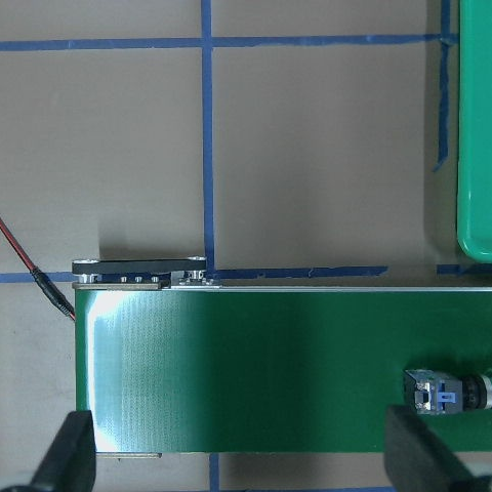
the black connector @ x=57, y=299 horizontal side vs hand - left
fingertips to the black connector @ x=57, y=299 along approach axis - 33.3cm
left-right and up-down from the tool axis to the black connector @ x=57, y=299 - 16.2cm left, 3.5cm down
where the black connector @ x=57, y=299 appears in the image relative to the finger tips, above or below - above
